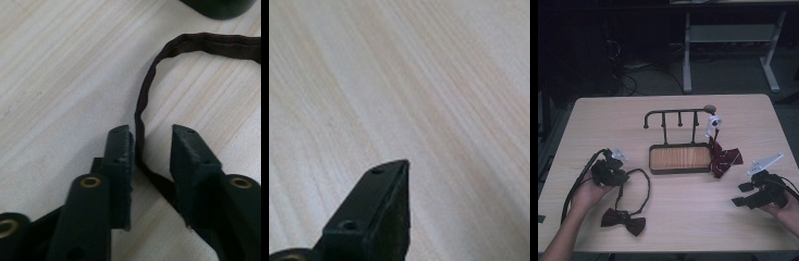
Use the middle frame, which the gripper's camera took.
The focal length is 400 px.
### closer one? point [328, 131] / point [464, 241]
point [464, 241]

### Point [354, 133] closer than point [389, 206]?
no

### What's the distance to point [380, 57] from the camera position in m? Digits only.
0.176

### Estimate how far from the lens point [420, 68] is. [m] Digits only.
0.167

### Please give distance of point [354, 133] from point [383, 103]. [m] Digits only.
0.017

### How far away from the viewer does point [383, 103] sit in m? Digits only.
0.166

